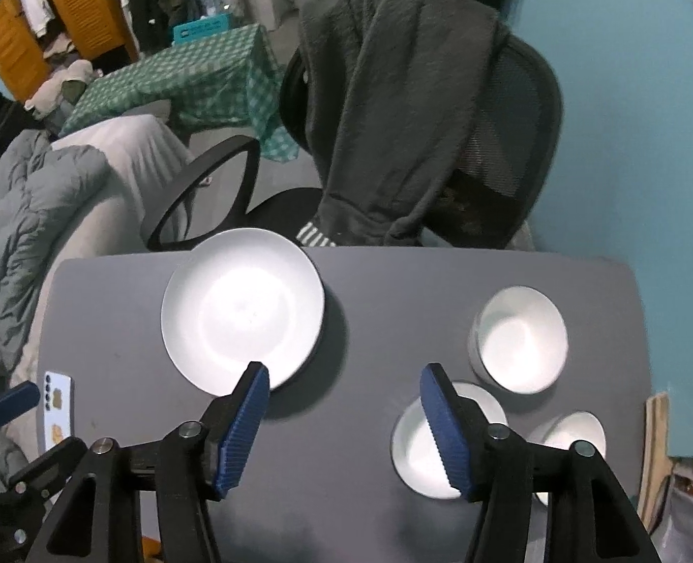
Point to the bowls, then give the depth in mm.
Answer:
(518, 341), 299 mm

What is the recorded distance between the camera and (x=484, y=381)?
0.301 m

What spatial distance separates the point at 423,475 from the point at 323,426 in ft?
0.373

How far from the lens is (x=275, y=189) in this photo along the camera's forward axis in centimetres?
121.0

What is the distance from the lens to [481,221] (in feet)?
1.314

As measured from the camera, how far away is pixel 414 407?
11.25 inches

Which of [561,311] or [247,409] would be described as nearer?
[247,409]

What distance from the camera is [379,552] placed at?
9.41 inches

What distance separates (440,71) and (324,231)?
374mm

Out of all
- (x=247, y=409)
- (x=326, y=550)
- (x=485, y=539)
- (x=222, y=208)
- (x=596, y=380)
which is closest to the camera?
(x=485, y=539)

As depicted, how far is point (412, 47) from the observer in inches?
11.63

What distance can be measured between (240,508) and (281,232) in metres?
0.498

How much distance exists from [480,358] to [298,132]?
0.472 metres

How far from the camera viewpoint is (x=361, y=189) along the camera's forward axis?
0.506m

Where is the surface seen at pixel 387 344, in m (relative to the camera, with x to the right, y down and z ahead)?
(0.042, 0.065, 0.319)

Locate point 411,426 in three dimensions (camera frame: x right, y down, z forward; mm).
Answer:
(64, 142, 283)

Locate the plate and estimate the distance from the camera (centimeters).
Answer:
[244,313], 31.8 centimeters

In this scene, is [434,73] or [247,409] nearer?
[247,409]

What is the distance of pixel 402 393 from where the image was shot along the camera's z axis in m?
0.302
